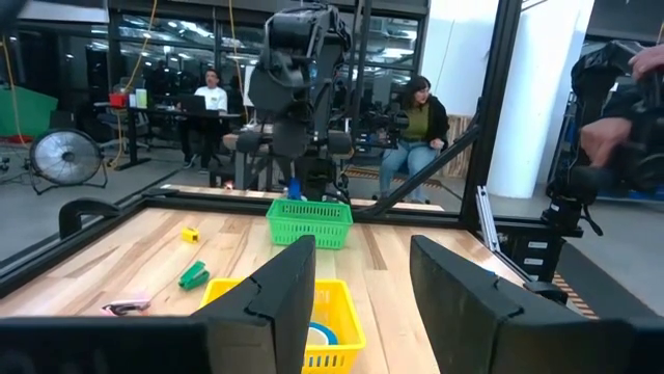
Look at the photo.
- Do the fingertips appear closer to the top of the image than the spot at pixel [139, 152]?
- no
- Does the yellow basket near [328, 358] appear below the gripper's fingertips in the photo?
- yes
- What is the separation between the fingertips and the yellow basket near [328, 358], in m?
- approximately 0.224 meters
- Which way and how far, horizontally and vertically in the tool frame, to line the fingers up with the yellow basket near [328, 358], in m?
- 0.016 meters to the left; 0.183 meters down
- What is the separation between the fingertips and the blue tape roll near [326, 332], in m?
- approximately 0.274 meters
